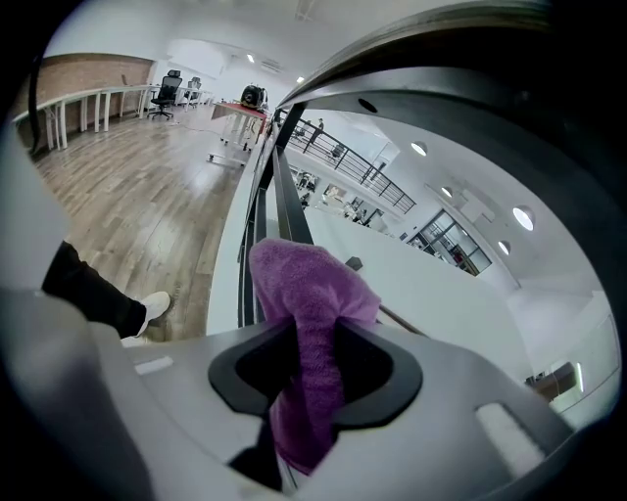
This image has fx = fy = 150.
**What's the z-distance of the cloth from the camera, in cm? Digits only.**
9.0

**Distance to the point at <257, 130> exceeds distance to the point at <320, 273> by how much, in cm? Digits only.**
139.3

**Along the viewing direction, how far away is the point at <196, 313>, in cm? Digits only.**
58.5

